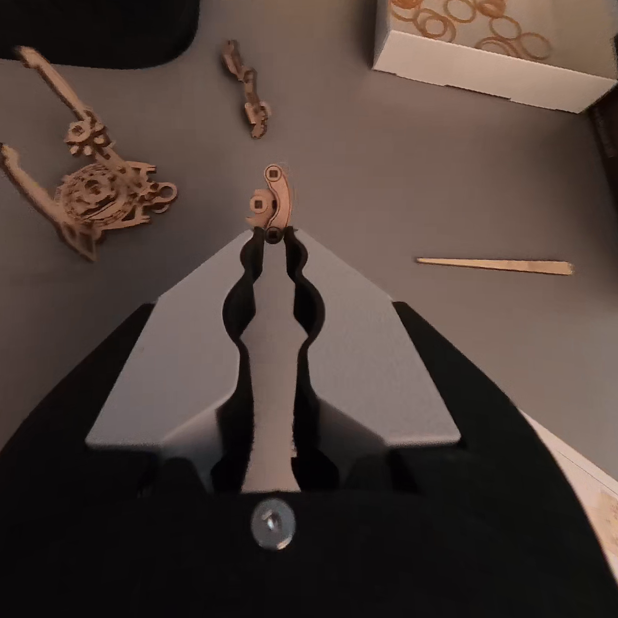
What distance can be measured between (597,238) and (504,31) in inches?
7.36

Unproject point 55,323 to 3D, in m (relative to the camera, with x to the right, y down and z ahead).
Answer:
(-0.134, 0.006, 0.190)

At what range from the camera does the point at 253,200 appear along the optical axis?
14.3cm

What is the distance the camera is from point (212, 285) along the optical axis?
0.324 feet

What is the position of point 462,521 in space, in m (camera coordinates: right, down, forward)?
(0.020, 0.027, 0.056)

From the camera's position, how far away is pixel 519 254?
257 millimetres

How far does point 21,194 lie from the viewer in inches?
7.75

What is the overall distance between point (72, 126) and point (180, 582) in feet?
0.508

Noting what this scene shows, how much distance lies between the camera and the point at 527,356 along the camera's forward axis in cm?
24.3

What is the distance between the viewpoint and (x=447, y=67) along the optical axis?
260mm

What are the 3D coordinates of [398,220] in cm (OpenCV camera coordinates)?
(5.6, -6.0, 24.5)

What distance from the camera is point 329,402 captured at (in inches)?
2.90

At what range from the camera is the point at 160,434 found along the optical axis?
0.218 ft

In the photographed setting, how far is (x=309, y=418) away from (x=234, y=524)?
0.026 meters

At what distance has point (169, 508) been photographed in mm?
54
